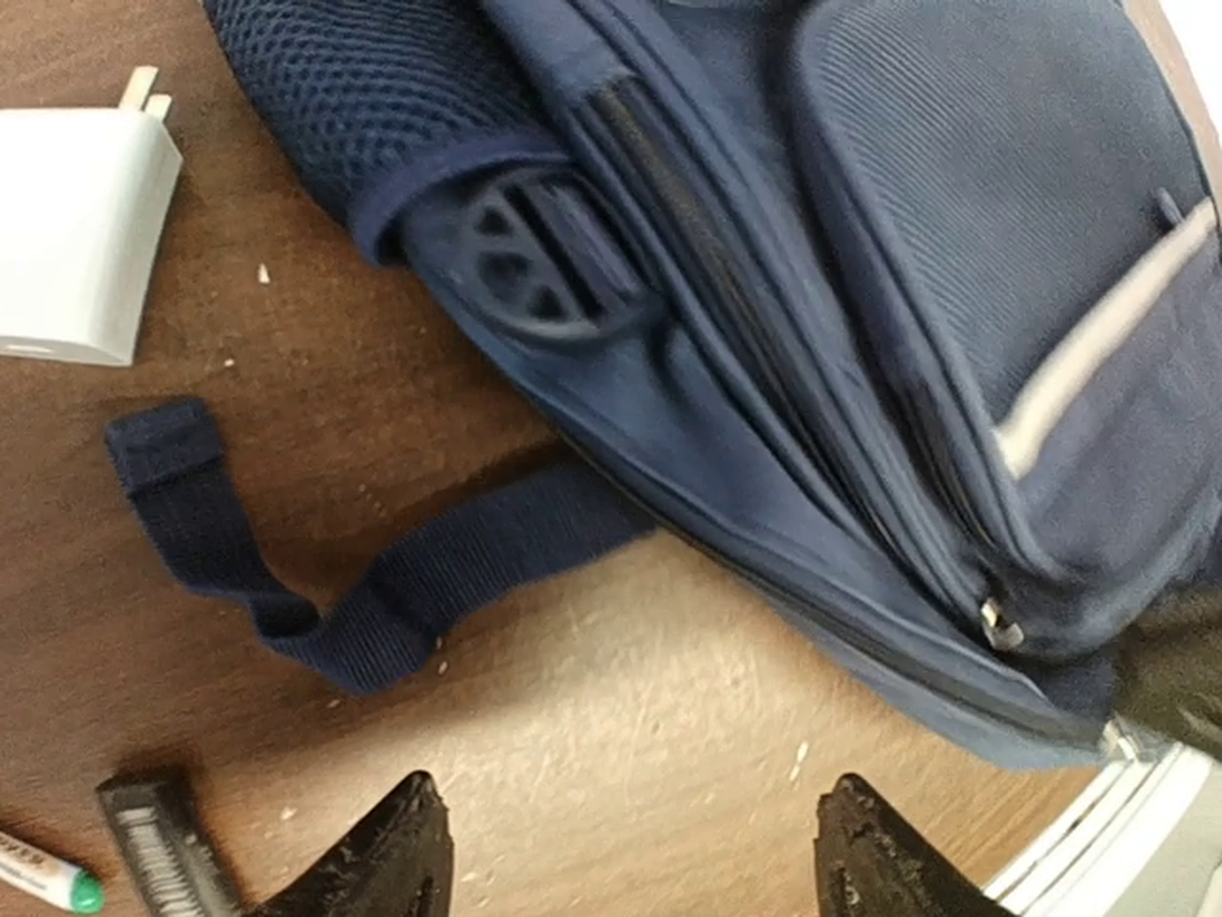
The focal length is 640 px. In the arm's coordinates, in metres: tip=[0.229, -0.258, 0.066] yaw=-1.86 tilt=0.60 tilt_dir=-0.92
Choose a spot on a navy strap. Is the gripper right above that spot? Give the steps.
Navy strap: pixel (554, 520)
Spot straight below the gripper: (541, 707)
Gap right in the image ≈ 0.002 m
Gap up in the image ≈ 0.045 m
Image right, in the arm's axes = (cos(yaw), sin(yaw)) = (cos(-1.86), sin(-1.86)) = (-0.285, -0.958)
Image up, in the arm's axes = (-sin(yaw), cos(yaw)) = (0.958, -0.285)
Move = gap right * image right + gap up * image up = 0.002 * (-0.285, -0.958) + 0.045 * (0.958, -0.285) = (0.043, -0.015) m
New position = tip + move = (0.229, -0.258) + (0.043, -0.015) = (0.272, -0.273) m
Distance to move = sqrt(0.043^2 + (-0.015)^2) = 0.046 m
Lined up (within 0.02 m)? 0.046 >= 0.02, so no
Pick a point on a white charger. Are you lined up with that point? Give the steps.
White charger: pixel (86, 234)
Spot straight below the gripper: (541, 707)
Gap right in the image ≈ -0.102 m
Gap up in the image ≈ 0.098 m
Image right, in the arm's axes = (cos(yaw), sin(yaw)) = (cos(-1.86), sin(-1.86)) = (-0.285, -0.958)
Image up, in the arm's axes = (-sin(yaw), cos(yaw)) = (0.958, -0.285)
Move = gap right * image right + gap up * image up = -0.102 * (-0.285, -0.958) + 0.098 * (0.958, -0.285) = (0.123, 0.070) m
New position = tip + move = (0.229, -0.258) + (0.123, 0.070) = (0.352, -0.188) m
Distance to move = sqrt(0.123^2 + 0.070^2) = 0.142 m
Lined up (within 0.02 m)? 0.142 >= 0.02, so no
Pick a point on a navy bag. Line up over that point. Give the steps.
Navy bag: pixel (850, 276)
Spot straight below the gripper: (541, 707)
Gap right in the image ≈ 0.041 m
Gap up in the image ≈ 0.090 m
Image right, in the arm's axes = (cos(yaw), sin(yaw)) = (cos(-1.86), sin(-1.86)) = (-0.285, -0.958)
Image up, in the arm's axes = (-sin(yaw), cos(yaw)) = (0.958, -0.285)
Move = gap right * image right + gap up * image up = 0.041 * (-0.285, -0.958) + 0.090 * (0.958, -0.285) = (0.075, -0.065) m
New position = tip + move = (0.229, -0.258) + (0.075, -0.065) = (0.304, -0.323) m
Distance to move = sqrt(0.075^2 + (-0.065)^2) = 0.099 m
Lined up before moving (within 0.02 m)? 0.099 >= 0.02, so no
